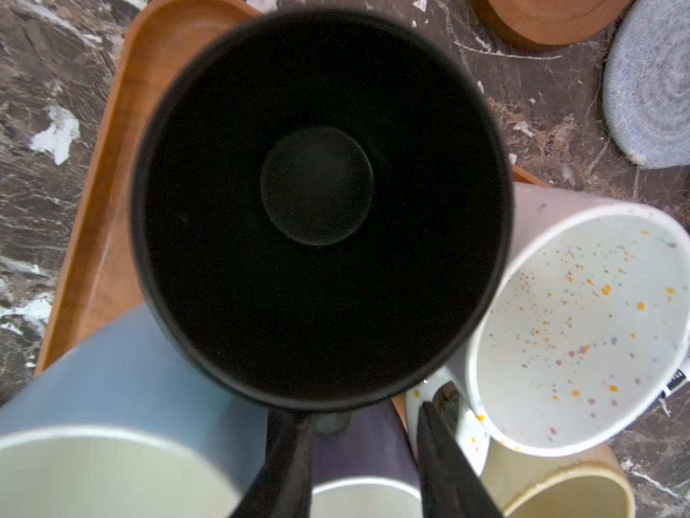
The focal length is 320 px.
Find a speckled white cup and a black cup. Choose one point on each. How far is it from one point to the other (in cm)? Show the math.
Speckled white cup: at (574, 350), depth: about 14.5 cm
Black cup: at (321, 188), depth: about 15.7 cm
Offset in the image plane: about 13.9 cm
Depth offset = 15.7 - 14.5 = 1.2 cm
Distance = sqrt(offset in the image plane^2 + depth offset^2) = sqrt(13.9^2 + 1.2^2) = 14.0 cm
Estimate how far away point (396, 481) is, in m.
0.117
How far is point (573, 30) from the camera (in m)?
0.165
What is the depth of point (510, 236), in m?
0.080
